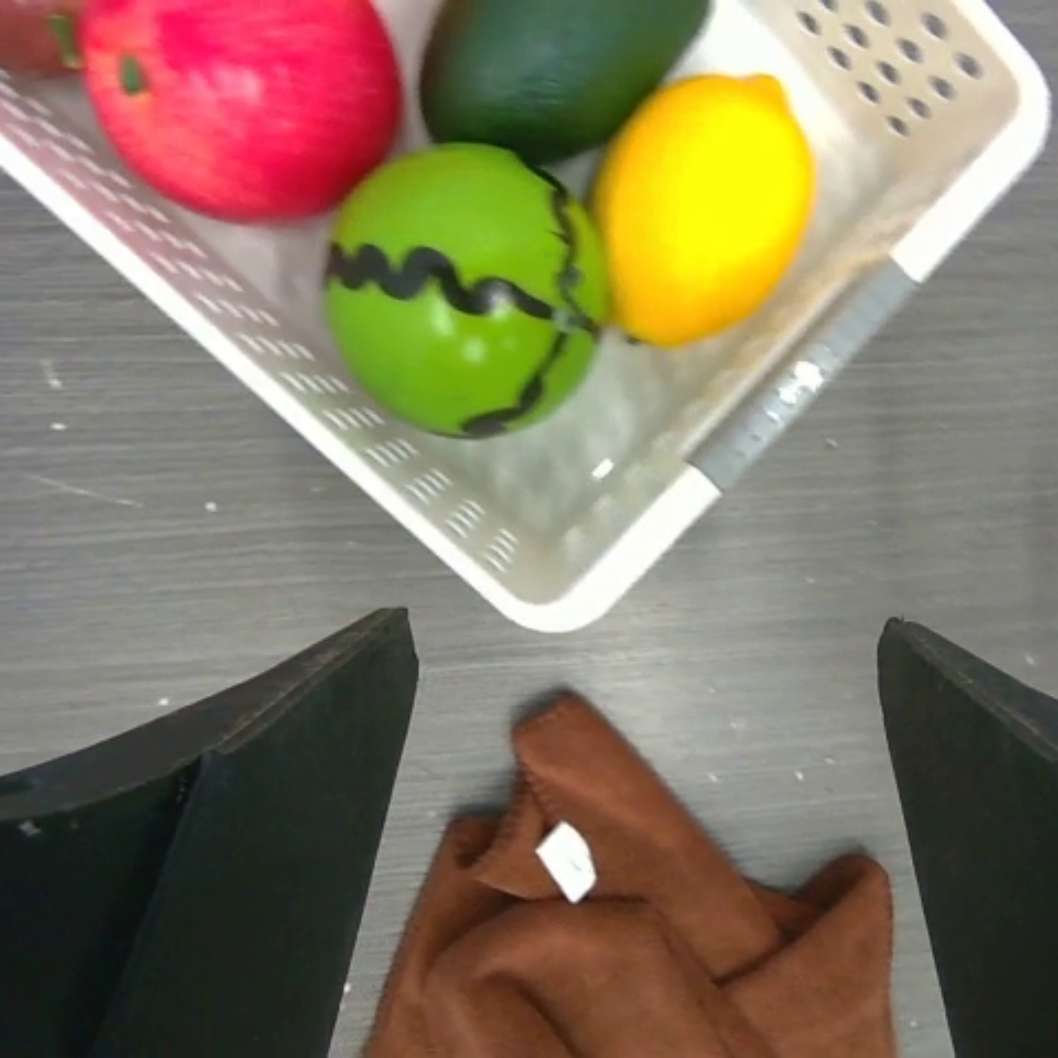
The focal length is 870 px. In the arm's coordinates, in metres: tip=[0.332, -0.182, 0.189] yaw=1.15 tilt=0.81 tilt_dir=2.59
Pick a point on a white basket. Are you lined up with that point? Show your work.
White basket: pixel (918, 100)
Spot straight below the gripper: (604, 569)
Gap right in the image ~ 0.096 m
Gap up in the image ~ 0.140 m
Image right, in the arm's axes = (cos(yaw), sin(yaw)) = (cos(1.15), sin(1.15)) = (0.408, 0.913)
Image up, in the arm's axes = (-sin(yaw), cos(yaw)) = (-0.913, 0.408)
Move = gap right * image right + gap up * image up = 0.096 * (0.408, 0.913) + 0.140 * (-0.913, 0.408) = (-0.089, 0.145) m
Goal = tip + move = (0.332, -0.182) + (-0.089, 0.145) = (0.243, -0.037) m
Length of the move = sqrt((-0.089)**2 + 0.145**2) = 0.170 m
Lined up (within 0.02 m)? 0.170 >= 0.02, so no
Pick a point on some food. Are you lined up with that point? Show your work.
Food: pixel (536, 78)
Spot straight below the gripper: (604, 569)
Gap right in the image ~ -0.018 m
Gap up in the image ~ 0.136 m
Image right, in the arm's axes = (cos(yaw), sin(yaw)) = (cos(1.15), sin(1.15)) = (0.408, 0.913)
Image up, in the arm's axes = (-sin(yaw), cos(yaw)) = (-0.913, 0.408)
Move = gap right * image right + gap up * image up = -0.018 * (0.408, 0.913) + 0.136 * (-0.913, 0.408) = (-0.132, 0.039) m
Goal = tip + move = (0.332, -0.182) + (-0.132, 0.039) = (0.200, -0.143) m
Length of the move = sqrt((-0.132)**2 + 0.039**2) = 0.138 m
Lined up (within 0.02 m)? 0.138 >= 0.02, so no
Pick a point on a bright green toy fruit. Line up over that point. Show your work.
Bright green toy fruit: pixel (463, 276)
Spot straight below the gripper: (604, 569)
Gap right in the image ~ -0.036 m
Gap up in the image ~ 0.076 m
Image right, in the arm's axes = (cos(yaw), sin(yaw)) = (cos(1.15), sin(1.15)) = (0.408, 0.913)
Image up, in the arm's axes = (-sin(yaw), cos(yaw)) = (-0.913, 0.408)
Move = gap right * image right + gap up * image up = -0.036 * (0.408, 0.913) + 0.076 * (-0.913, 0.408) = (-0.084, -0.002) m
Goal = tip + move = (0.332, -0.182) + (-0.084, -0.002) = (0.248, -0.184) m
Length of the move = sqrt((-0.084)**2 + (-0.002)**2) = 0.084 m
Lined up before moving (within 0.02 m)? 0.084 >= 0.02, so no
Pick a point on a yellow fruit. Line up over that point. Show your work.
Yellow fruit: pixel (704, 197)
Spot straight below the gripper: (604, 569)
Gap right in the image ~ 0.029 m
Gap up in the image ~ 0.106 m
Image right, in the arm's axes = (cos(yaw), sin(yaw)) = (cos(1.15), sin(1.15)) = (0.408, 0.913)
Image up, in the arm's axes = (-sin(yaw), cos(yaw)) = (-0.913, 0.408)
Move = gap right * image right + gap up * image up = 0.029 * (0.408, 0.913) + 0.106 * (-0.913, 0.408) = (-0.085, 0.070) m
Goal = tip + move = (0.332, -0.182) + (-0.085, 0.070) = (0.247, -0.112) m
Length of the move = sqrt((-0.085)**2 + 0.070**2) = 0.110 m
Lined up before moving (within 0.02 m)? 0.110 >= 0.02, so no
